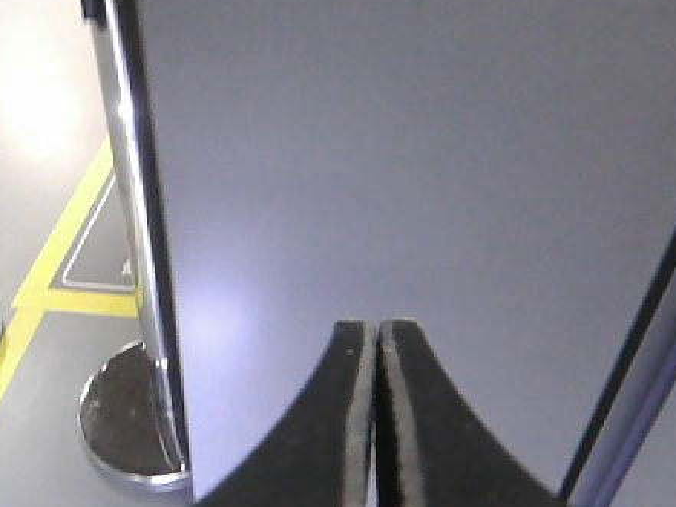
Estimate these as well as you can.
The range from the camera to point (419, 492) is 7 cm.
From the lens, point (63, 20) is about 253 cm away.
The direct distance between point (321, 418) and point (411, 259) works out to 49 cm.
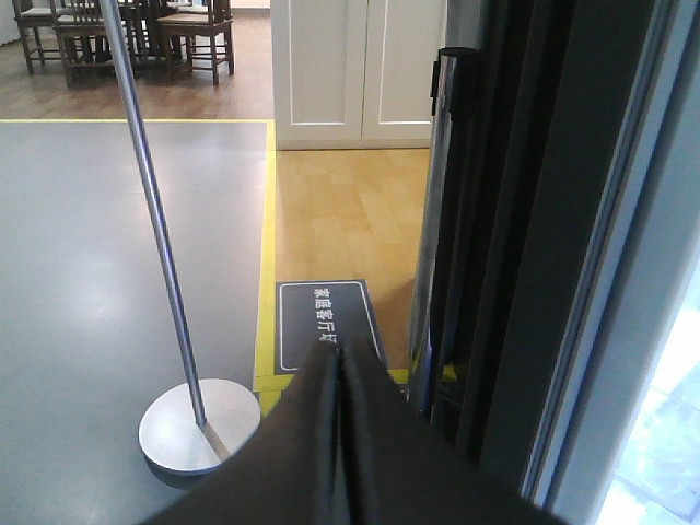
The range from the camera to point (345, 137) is 310 cm.
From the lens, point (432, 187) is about 94 cm away.
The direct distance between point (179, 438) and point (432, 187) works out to 79 cm.
